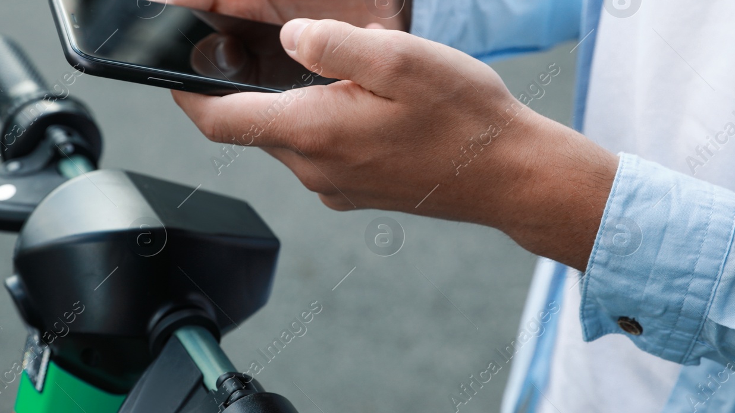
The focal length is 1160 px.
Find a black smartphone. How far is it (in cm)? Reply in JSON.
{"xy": [170, 43], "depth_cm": 55.7}
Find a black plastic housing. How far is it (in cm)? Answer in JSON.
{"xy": [137, 268], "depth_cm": 47.6}
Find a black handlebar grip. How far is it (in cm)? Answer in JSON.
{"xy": [4, 73], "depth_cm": 61.4}
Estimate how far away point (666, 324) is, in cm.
47.6
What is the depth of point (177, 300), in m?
0.484
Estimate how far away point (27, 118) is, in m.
0.579
